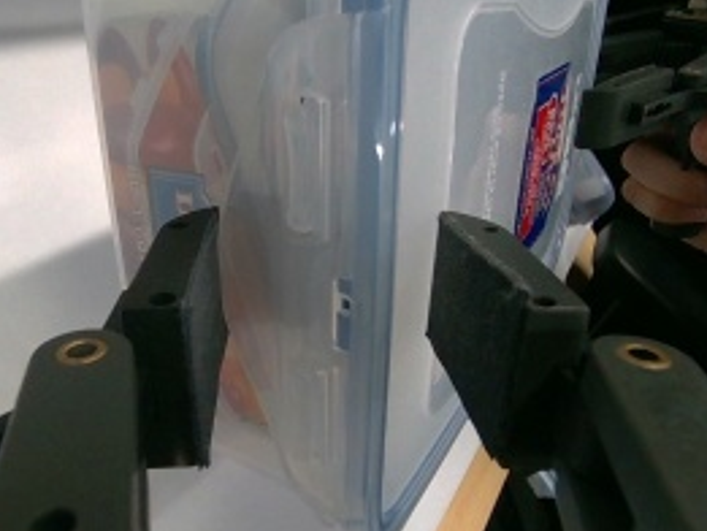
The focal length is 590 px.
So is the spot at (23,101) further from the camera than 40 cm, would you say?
No.
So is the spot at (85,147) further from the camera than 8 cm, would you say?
Yes.
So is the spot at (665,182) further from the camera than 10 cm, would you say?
Yes.
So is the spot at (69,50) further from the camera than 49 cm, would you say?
No.
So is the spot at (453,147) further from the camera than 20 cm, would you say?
No.
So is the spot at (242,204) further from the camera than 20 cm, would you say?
No.
